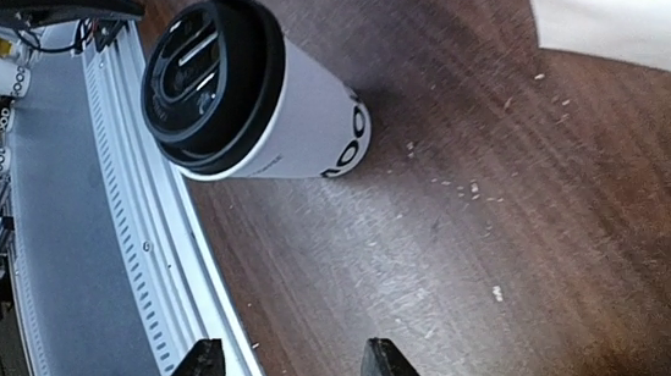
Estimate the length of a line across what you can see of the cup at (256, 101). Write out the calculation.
Actual span ≈ 8.1 cm
Opposite edges: (185, 175), (303, 53)
Span in the image = √((303 - 185)² + (175 - 53)²) = 170 px
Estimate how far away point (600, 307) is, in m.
0.161
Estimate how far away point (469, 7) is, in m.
0.238
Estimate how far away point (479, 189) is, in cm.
21.8
